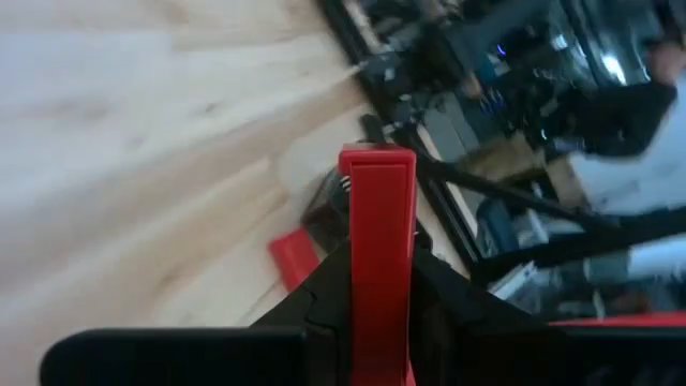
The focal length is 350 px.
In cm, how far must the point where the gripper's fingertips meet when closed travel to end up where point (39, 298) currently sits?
16.9

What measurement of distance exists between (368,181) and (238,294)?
0.206 metres

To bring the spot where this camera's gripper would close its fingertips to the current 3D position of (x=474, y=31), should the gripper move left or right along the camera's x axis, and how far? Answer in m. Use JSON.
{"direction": "right", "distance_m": 0.173}

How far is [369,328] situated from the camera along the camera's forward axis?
0.271 ft

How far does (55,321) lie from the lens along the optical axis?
0.166m

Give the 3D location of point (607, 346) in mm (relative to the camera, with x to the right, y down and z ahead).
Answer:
(26, 15, 34)

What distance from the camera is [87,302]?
0.179m

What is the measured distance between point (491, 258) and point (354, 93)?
14.77 inches

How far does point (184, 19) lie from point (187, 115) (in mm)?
103

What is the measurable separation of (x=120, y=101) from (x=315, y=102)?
0.241 m

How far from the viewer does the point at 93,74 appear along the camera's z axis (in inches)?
8.83

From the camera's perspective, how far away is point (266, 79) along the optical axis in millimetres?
372

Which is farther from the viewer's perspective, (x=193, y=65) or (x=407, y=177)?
(x=193, y=65)

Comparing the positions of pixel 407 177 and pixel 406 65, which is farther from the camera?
pixel 406 65

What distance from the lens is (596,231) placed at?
1.691 feet

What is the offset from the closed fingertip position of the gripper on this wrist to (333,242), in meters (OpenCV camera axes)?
(-0.021, 0.025, 0.220)

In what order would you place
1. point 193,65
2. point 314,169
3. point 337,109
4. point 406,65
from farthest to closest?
point 406,65
point 337,109
point 314,169
point 193,65

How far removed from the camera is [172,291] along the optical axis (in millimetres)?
215

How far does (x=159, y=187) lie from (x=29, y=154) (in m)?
0.068

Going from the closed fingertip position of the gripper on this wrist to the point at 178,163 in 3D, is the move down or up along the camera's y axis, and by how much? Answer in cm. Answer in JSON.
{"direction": "up", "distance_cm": 4.3}

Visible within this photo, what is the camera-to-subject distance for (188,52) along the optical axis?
0.974 ft

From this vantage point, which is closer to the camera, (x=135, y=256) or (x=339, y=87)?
(x=135, y=256)

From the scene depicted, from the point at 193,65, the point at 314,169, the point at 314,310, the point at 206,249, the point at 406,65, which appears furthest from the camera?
the point at 406,65

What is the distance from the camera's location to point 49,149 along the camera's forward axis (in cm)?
19.0

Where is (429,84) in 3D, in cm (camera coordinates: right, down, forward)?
(13.2, -17.5, 54.1)

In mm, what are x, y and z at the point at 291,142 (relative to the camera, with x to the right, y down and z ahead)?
(-57, -57, 366)

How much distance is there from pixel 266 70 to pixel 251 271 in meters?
0.226
